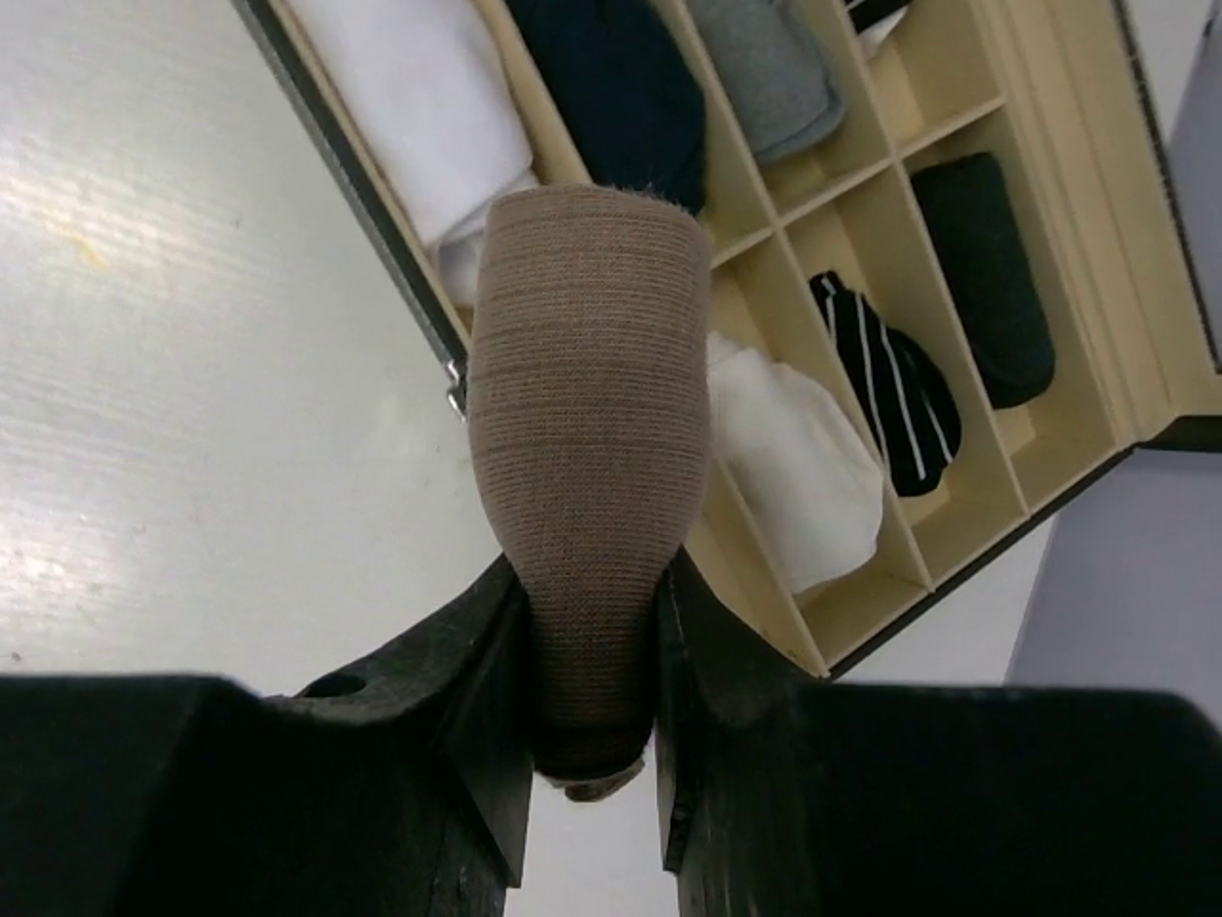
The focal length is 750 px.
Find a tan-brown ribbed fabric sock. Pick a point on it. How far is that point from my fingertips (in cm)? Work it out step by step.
Where the fingertips would meet: at (599, 548), depth ≈ 14.9 cm
Tan-brown ribbed fabric sock: at (587, 400), depth ≈ 11.0 cm
Ahead = object depth - fingertip depth = 11.0 - 14.9 = -3.9 cm
Right of the fingertips ≈ 0.0 cm
Down from the fingertips ≈ -2.6 cm
Distance = √(ahead² + right² + down²) = √((-3.9)² + 0.0² + (-2.6)²) = 4.7 cm
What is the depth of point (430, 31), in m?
0.214
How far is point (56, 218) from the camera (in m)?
0.234
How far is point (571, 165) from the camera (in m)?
0.238
